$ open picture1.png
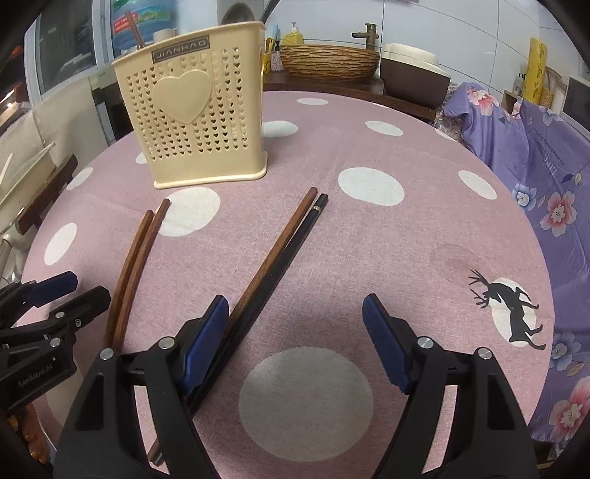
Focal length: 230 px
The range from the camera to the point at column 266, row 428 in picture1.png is 8.6 centimetres.
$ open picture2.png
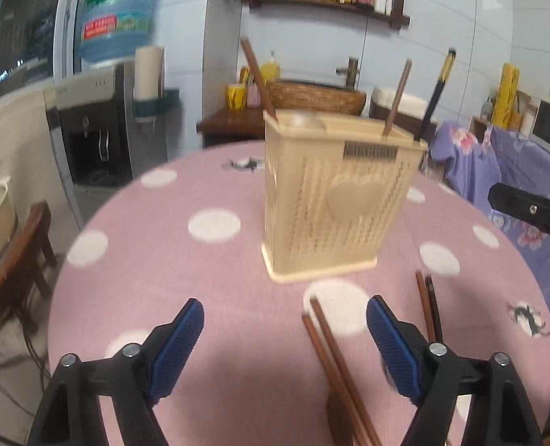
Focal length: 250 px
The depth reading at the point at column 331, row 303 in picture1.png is 13.7 centimetres.
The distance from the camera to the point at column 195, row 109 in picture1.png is 16.3 centimetres.
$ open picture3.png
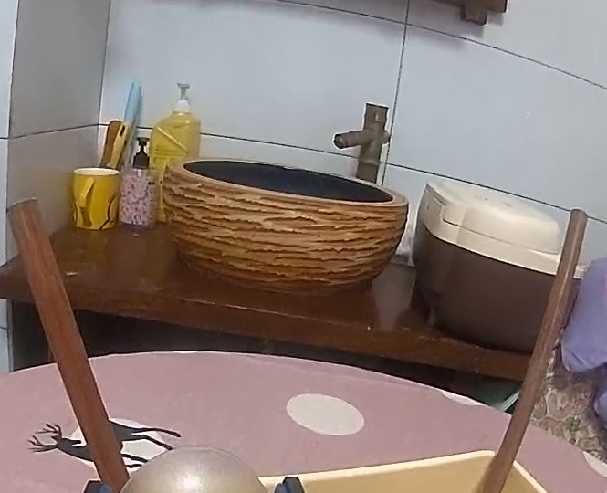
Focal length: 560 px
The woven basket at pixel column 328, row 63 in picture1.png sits 57.0 centimetres from the camera.
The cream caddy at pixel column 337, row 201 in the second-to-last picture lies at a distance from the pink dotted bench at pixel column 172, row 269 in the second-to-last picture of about 18.8 centimetres.
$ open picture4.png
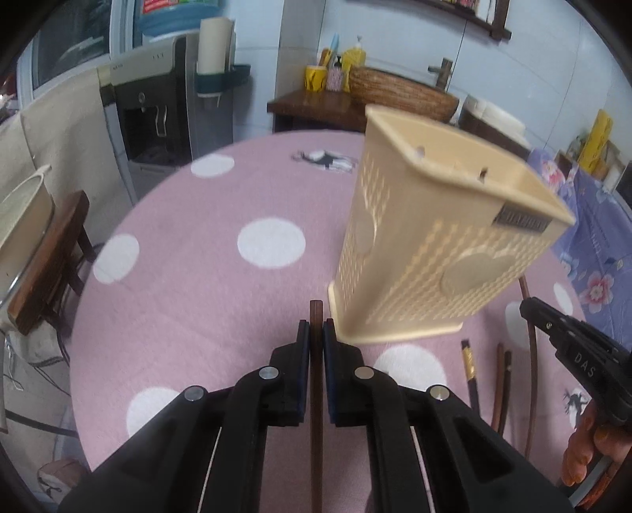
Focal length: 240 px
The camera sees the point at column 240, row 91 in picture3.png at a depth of 110.3 centimetres.
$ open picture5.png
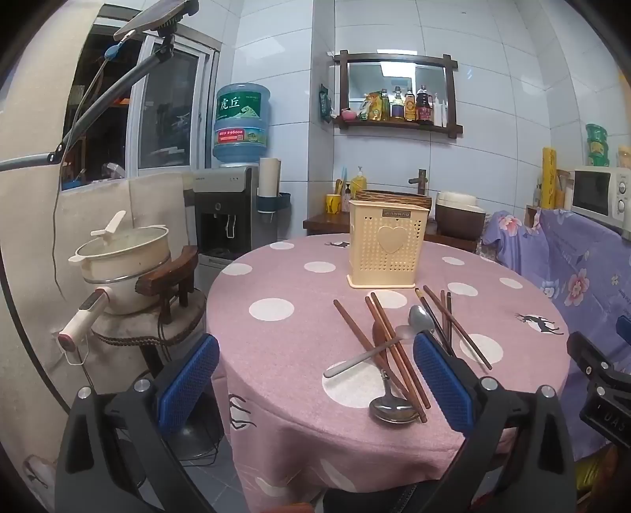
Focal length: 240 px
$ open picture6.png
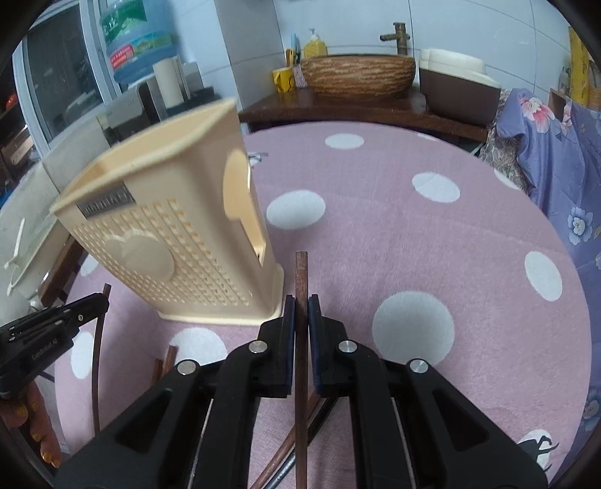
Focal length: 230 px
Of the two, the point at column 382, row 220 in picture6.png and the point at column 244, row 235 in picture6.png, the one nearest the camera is the point at column 244, row 235 in picture6.png.
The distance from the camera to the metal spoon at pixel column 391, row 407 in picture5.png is 18.0 centimetres.
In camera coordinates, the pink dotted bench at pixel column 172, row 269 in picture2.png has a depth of 25.5 centimetres.
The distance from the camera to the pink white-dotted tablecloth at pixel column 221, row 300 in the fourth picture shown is 19.7 centimetres.
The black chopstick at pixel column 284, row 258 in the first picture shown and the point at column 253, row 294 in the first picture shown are 3.4 centimetres apart.
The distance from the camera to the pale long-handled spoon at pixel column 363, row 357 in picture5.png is 26.0 centimetres.
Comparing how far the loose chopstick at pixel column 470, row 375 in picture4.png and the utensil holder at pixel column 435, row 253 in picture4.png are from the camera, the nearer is the utensil holder.
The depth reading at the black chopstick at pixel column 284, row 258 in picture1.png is 15.6 centimetres.
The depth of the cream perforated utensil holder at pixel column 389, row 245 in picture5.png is 41.8 centimetres.
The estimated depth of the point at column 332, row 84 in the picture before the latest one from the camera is 119.7 centimetres.
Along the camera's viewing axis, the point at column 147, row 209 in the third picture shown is 100.6 centimetres out.
